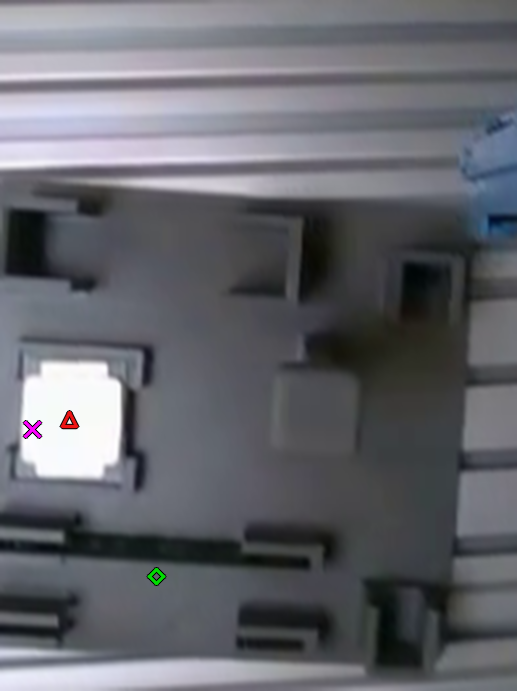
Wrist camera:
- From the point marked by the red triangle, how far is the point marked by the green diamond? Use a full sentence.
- The 3D distance between the point marked by the red triangle and the point marked by the green diamond comes to 8.1 centimeters.
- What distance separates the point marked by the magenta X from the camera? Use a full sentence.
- The distance between the lens and the point marked by the magenta X is 46.1 centimeters.
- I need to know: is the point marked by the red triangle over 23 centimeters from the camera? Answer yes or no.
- yes
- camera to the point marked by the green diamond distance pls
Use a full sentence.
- Measured from the camera, the point marked by the green diamond is 47.4 centimeters away.
